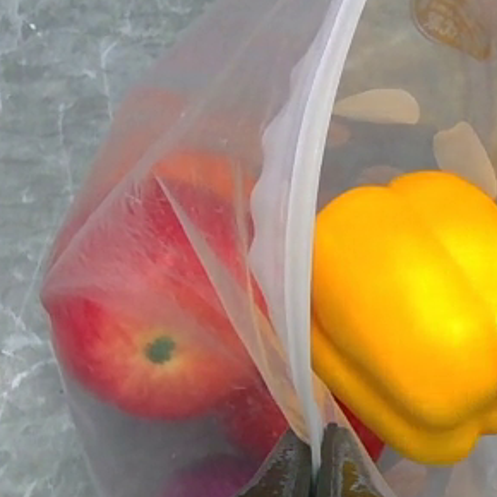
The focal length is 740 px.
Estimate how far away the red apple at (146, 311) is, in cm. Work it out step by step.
Physical size ~ 7.0 cm
Edges: (136, 187), (156, 417)
Size in pixels = sqrt((156 - 136)**2 + (417 - 187)**2) = 231 px
Distance from the camera = focal length * physical size / size in pixels = 740 * 7.0 / 231 = 22.4 cm
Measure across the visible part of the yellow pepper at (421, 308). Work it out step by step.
Physical size ~ 8.7 cm
Edges: (353, 188), (492, 432)
Size in pixels = sqrt((492 - 353)**2 + (432 - 188)**2) = 281 px
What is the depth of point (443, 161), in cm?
23.2
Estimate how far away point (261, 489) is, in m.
0.11
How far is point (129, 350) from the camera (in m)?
0.22
